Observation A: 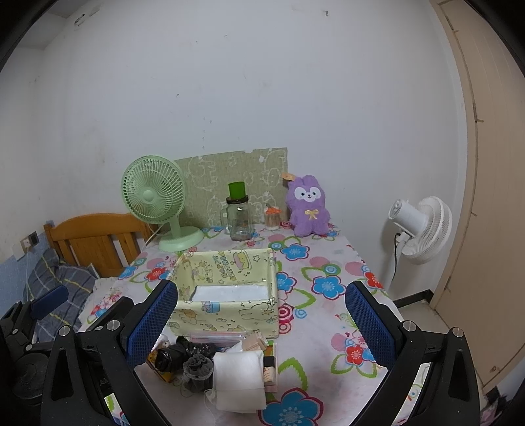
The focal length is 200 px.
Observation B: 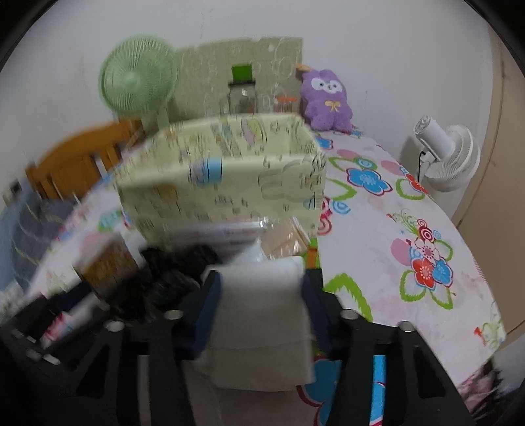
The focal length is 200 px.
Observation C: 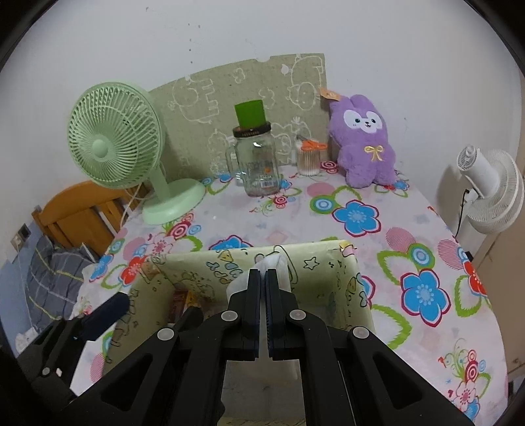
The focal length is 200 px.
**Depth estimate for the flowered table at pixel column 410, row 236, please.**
25.4 cm.

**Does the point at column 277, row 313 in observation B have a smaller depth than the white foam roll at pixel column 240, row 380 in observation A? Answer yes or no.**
Yes.

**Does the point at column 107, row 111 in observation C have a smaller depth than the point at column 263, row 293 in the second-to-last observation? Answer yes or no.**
No.

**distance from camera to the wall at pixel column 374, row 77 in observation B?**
46.5 cm.

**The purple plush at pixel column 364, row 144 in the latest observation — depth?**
33.8 cm.

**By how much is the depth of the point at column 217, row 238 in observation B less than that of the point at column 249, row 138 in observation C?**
16.0 cm.

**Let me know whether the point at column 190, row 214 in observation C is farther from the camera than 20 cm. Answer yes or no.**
Yes.

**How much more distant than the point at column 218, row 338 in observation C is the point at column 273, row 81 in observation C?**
31.1 cm.

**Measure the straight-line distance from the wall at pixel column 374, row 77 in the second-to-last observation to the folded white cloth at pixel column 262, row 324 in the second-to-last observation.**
76.7 cm.

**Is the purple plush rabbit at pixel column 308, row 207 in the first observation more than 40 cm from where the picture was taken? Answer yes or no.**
Yes.

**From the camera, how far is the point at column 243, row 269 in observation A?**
41.6 cm.

